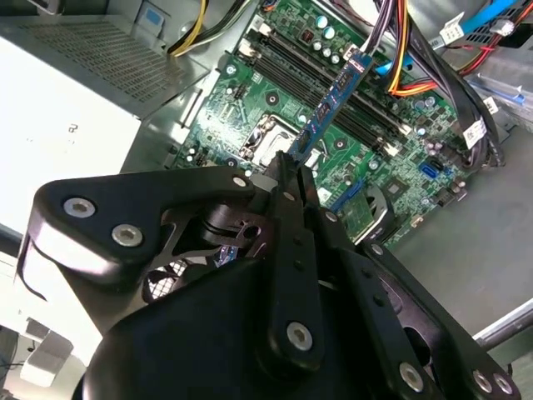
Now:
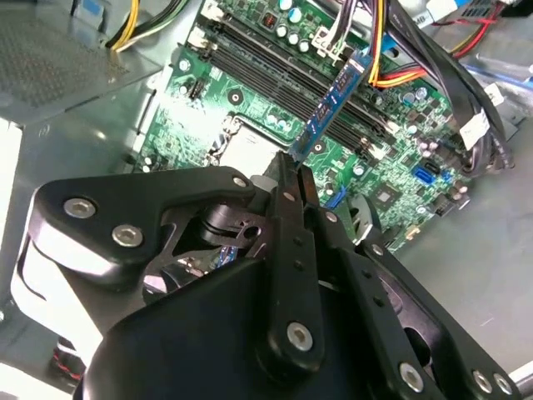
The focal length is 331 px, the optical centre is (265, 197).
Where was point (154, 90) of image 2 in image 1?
[200, 90]
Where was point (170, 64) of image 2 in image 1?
[216, 68]
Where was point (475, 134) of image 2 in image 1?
[475, 137]
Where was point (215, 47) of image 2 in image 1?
[259, 56]
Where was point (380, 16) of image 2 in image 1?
[403, 39]
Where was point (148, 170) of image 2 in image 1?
[190, 159]
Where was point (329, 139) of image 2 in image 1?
[350, 137]
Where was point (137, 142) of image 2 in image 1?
[181, 135]
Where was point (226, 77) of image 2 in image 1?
[265, 82]
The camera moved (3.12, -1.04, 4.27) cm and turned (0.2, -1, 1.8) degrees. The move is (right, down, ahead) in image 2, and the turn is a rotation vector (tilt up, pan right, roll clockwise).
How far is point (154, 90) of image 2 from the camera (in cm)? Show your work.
Match in image 1: (200, 90)
Lens distortion: small
With the camera's turn undone = (200, 90) rotated by (-0.2, 1, -1.8) degrees = (203, 94)
Disparity in x = 203 - 154 = 49 px
Pixels from centre = 203 - 265 = -62 px
Depth = (focal length * move right - pixels from centre * move ahead) / disparity = (331 * 3.12 - (-62) * 4.27) / 49 = (1032.72 - (-264.74)) / 49 = 1297.46 / 49 = 26.5 cm
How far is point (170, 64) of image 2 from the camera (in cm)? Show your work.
Match in image 1: (216, 68)
Lens distortion: small
With the camera's turn undone = (216, 68) rotated by (-0.2, 1, -1.8) degrees = (218, 71)
Disparity in x = 218 - 170 = 48 px
Pixels from centre = 218 - 265 = -47 px
Depth = (focal length * move right - pixels from centre * move ahead) / disparity = (331 * 3.12 - (-47) * 4.27) / 48 = (1032.72 - (-200.69)) / 48 = 1233.41 / 48 = 25.7 cm
